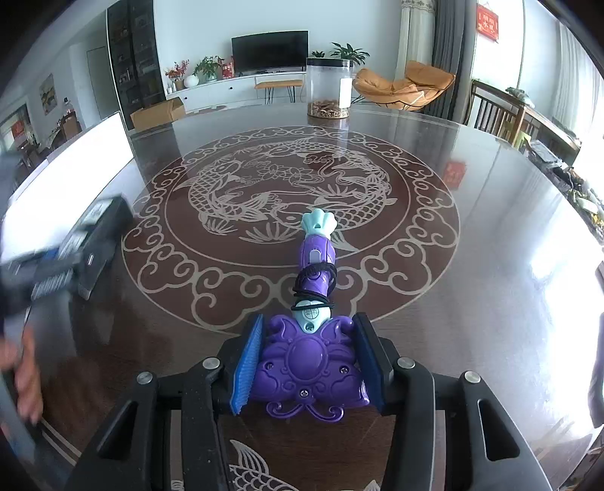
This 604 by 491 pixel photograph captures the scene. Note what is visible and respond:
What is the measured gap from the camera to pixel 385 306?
0.14 meters

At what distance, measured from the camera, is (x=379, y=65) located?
195.2 cm

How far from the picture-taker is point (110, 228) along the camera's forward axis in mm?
160

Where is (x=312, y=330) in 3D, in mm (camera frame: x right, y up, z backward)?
(3, -32, -103)

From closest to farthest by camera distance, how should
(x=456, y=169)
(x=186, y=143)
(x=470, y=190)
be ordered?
(x=470, y=190) < (x=456, y=169) < (x=186, y=143)

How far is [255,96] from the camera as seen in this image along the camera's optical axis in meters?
2.19

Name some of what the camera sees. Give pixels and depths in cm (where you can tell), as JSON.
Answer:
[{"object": "dark glossy table", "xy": [491, 264], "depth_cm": 15.8}, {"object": "purple toy", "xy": [308, 359], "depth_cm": 8.9}, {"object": "clear jar", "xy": [327, 89]}]

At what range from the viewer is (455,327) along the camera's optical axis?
0.13 m

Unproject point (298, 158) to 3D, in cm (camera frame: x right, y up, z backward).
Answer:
(-0.9, 12.1, -26.1)

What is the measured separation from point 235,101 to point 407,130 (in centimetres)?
269.2

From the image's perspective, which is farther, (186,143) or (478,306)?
(186,143)

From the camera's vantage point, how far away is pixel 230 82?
6.651ft

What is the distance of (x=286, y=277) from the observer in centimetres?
15.4

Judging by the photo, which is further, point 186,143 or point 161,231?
point 186,143

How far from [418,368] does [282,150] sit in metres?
0.28

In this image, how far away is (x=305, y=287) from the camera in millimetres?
113

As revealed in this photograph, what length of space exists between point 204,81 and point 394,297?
126.86 inches

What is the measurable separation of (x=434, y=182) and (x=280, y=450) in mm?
290
